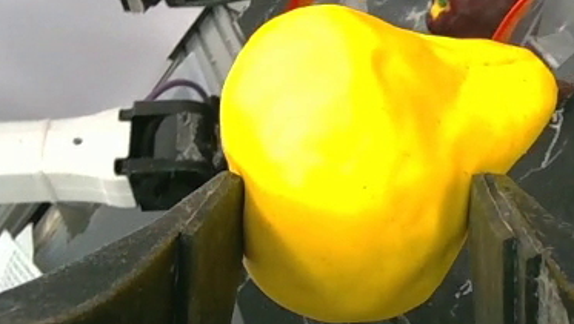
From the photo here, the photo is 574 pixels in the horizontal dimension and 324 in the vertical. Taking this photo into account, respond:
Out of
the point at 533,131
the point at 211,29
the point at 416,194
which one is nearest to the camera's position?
the point at 416,194

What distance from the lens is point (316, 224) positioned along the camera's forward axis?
13.3cm

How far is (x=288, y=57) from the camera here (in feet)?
0.452

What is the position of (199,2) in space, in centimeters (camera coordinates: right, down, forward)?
(-3.9, -7.3, 31.1)

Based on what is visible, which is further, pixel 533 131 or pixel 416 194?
pixel 533 131

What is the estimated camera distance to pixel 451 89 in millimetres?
142

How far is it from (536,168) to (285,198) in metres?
0.330

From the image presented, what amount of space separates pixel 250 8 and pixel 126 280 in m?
0.710

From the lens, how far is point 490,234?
121mm

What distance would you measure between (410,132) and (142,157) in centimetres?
39.8

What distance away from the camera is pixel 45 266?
3.034 feet

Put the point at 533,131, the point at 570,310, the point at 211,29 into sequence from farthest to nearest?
the point at 211,29 → the point at 533,131 → the point at 570,310

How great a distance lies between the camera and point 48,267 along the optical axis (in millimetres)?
913

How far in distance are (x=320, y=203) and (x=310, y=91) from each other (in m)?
0.022

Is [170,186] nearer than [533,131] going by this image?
No

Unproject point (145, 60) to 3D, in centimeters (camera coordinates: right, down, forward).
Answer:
(-16.9, -12.5, 84.6)

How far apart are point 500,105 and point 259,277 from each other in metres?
0.066

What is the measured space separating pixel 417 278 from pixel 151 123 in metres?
0.407

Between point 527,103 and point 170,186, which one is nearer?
point 527,103

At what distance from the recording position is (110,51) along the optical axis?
2.700 ft

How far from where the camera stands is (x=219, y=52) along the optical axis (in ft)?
2.575

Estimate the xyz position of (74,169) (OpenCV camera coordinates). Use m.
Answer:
(-0.149, 0.004, 0.509)

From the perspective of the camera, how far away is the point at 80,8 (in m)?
0.776
